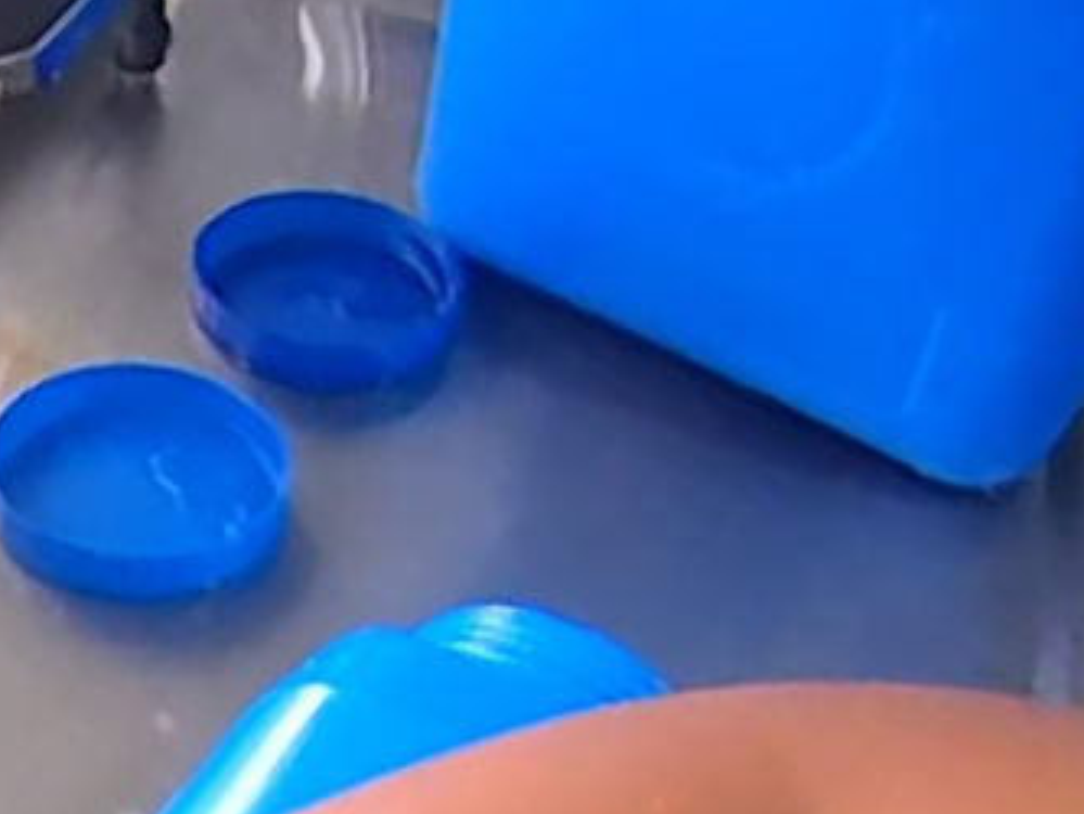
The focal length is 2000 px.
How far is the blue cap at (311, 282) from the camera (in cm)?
90.8
